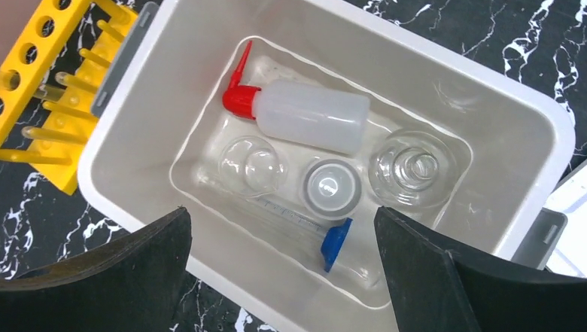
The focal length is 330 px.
<question>distance camera the blue-based cylinder near [336, 244]
1) 31.6 cm
2) 17.3 cm</question>
<answer>1</answer>
<question>Estimate the distance from the camera to the small cup near [331, 186].
1) 66.5 cm
2) 126.8 cm
3) 34.9 cm</question>
<answer>3</answer>
<question>Camera-to-red-capped squeeze bottle near [311, 117] range?
1) 15.2 cm
2) 31.3 cm
3) 64.7 cm
4) 133.4 cm</question>
<answer>2</answer>
<question>Looking at this photo, what's the depth of the spot at [118, 131]?
1) 44.7 cm
2) 24.4 cm</question>
<answer>2</answer>
<question>How far is the spot at [114, 304] from me, looking through this camera?
1) 8.1 cm
2) 11.6 cm
3) 3.9 cm
4) 5.6 cm</question>
<answer>1</answer>
